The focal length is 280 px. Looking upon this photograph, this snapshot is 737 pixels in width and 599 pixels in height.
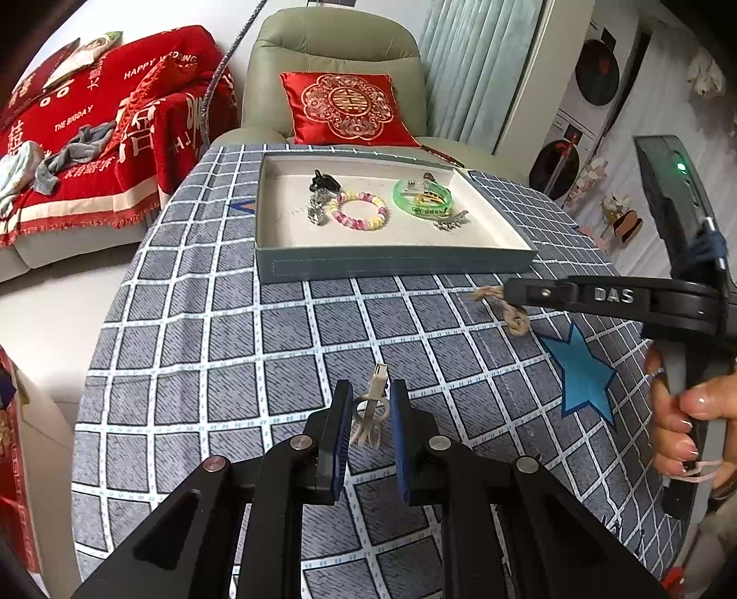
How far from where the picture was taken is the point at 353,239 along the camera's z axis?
0.263 meters

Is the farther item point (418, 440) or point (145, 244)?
point (145, 244)

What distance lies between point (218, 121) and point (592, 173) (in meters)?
2.323

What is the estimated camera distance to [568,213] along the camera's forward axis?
1745mm

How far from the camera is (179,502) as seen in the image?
0.045 meters

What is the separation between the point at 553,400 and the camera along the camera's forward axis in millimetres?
194

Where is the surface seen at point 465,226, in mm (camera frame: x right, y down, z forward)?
(117, -111, 332)

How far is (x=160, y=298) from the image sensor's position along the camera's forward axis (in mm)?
183

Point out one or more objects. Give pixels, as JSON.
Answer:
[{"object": "small pale hair clip", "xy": [372, 406]}]

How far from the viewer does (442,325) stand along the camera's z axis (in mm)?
221

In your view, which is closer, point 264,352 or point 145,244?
point 264,352

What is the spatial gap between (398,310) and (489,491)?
0.556 ft

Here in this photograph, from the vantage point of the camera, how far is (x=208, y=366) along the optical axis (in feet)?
0.527

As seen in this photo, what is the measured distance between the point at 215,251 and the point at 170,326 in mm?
88

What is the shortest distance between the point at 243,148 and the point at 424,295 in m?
0.401

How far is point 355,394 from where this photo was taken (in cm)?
16.9

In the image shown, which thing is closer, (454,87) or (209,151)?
(209,151)

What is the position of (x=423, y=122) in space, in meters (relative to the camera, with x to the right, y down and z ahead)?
(0.226, -0.849, 1.030)
